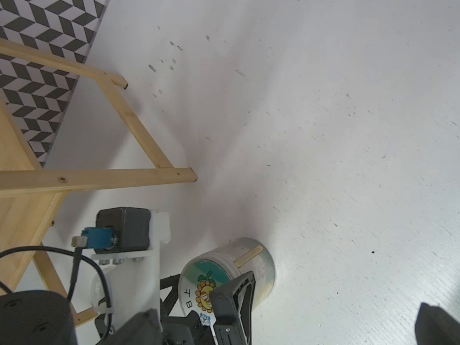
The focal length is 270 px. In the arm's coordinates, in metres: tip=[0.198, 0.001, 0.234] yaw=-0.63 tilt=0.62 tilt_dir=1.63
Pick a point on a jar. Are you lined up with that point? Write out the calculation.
Jar: pixel (250, 254)
Going straight down, the gripper lands at: (353, 216)
Error right in the image ≈ -0.106 m
Error up in the image ≈ -0.043 m
Image right, in the arm's axes = (cos(yaw), sin(yaw)) = (cos(-0.63), sin(-0.63)) = (0.808, -0.589)
Image up, in the arm's axes = (-sin(yaw), cos(yaw)) = (0.589, 0.808)
Move = error right × image right + error up × image up = -0.106 × (0.808, -0.589) + (-0.043) × (0.589, 0.808) = (-0.111, 0.028) m
Goal = tip + move = (0.198, 0.001) + (-0.111, 0.028) = (0.087, 0.029) m
Length of the move = √((-0.111)² + 0.028²) = 0.114 m
Lined up (within 0.02 m)? 0.114 ≥ 0.02, so no
